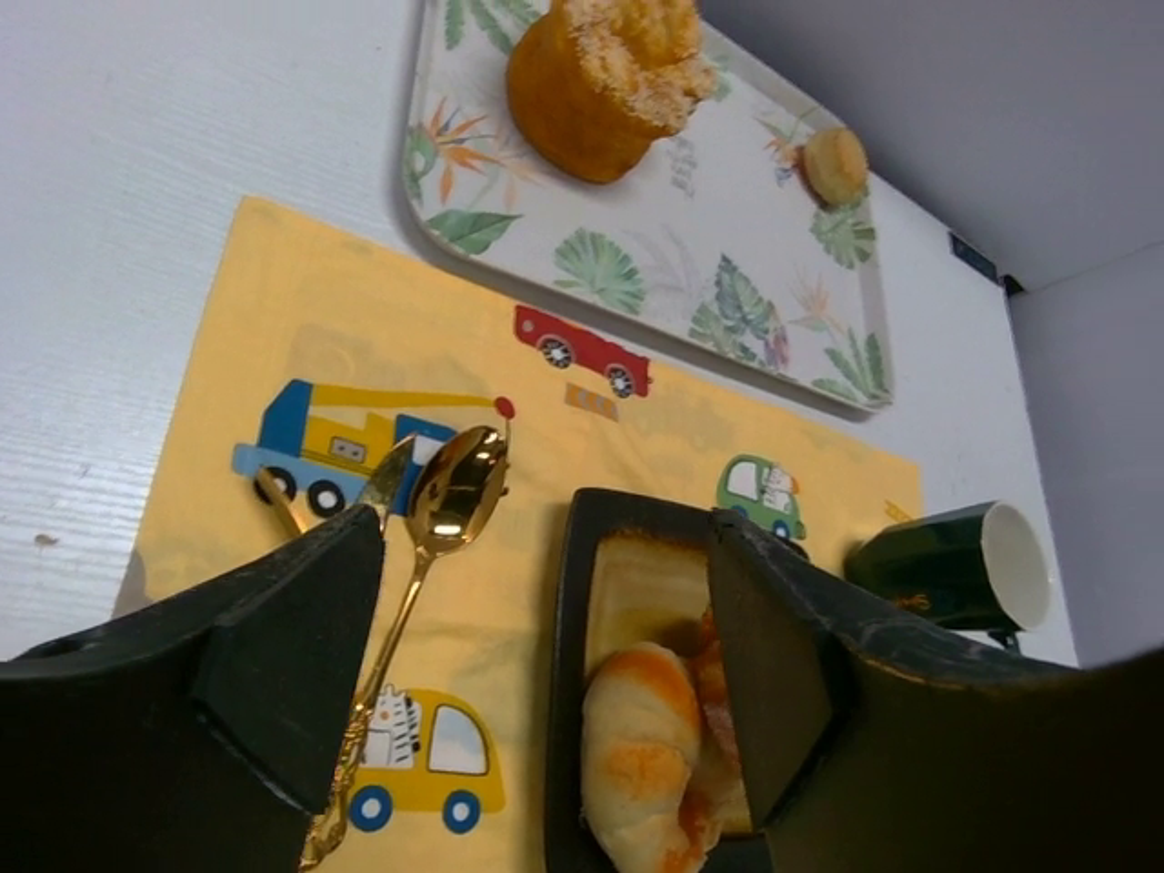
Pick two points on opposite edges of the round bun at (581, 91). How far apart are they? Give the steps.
Actual size ≈ 12.7 cm
Endpoints: (508, 91), (710, 91)
Apparent size = 710 − 508 = 202 px
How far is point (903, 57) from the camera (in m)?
0.638
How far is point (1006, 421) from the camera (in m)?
0.759
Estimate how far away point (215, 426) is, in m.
0.309
